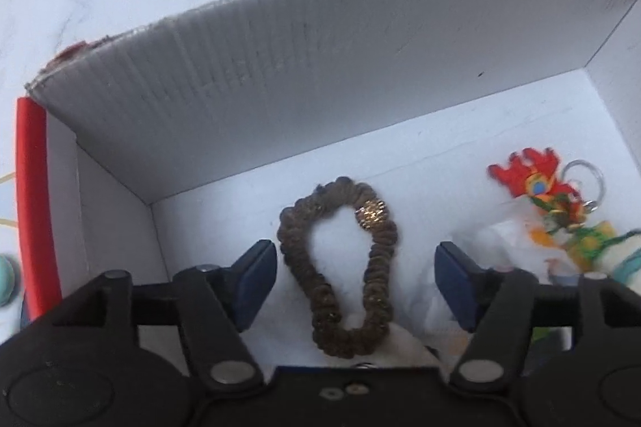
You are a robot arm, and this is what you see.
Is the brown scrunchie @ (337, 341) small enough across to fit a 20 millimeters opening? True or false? false
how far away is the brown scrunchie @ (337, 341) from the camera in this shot 5.8 inches
